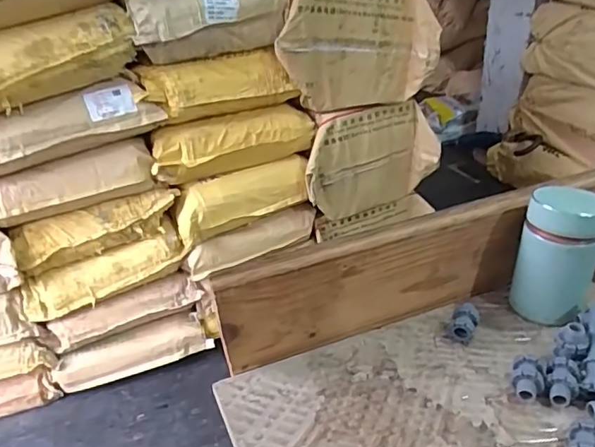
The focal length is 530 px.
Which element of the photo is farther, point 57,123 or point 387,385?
point 57,123

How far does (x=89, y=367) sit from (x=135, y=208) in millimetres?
444

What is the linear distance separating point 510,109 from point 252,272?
6.810 feet

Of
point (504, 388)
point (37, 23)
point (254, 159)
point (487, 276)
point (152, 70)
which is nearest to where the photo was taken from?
point (504, 388)

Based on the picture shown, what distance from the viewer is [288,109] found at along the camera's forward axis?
1.39 m

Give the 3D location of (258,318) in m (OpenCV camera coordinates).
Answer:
(-0.032, 0.078, 0.429)

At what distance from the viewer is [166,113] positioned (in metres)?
1.25

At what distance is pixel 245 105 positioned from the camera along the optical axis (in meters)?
1.33

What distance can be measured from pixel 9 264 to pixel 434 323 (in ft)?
3.53

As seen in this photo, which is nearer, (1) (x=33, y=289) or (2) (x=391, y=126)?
(1) (x=33, y=289)

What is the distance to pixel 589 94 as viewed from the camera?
1853 mm

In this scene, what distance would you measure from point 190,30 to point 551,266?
3.177 ft

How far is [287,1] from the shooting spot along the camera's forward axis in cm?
127.3

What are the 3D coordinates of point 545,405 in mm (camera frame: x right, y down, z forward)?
(192, 141, 398)

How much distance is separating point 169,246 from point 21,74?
1.673 ft

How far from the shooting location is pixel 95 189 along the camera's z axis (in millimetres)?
1208

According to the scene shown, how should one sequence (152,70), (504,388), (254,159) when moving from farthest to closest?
(254,159) → (152,70) → (504,388)

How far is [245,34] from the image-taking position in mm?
1247

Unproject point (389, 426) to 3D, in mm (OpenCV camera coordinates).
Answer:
(70, 153, 390)

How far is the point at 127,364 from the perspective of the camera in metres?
1.41

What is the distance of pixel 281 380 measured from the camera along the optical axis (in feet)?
1.43

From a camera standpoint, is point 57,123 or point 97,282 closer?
point 57,123

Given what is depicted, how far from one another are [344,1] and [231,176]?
50.6 cm
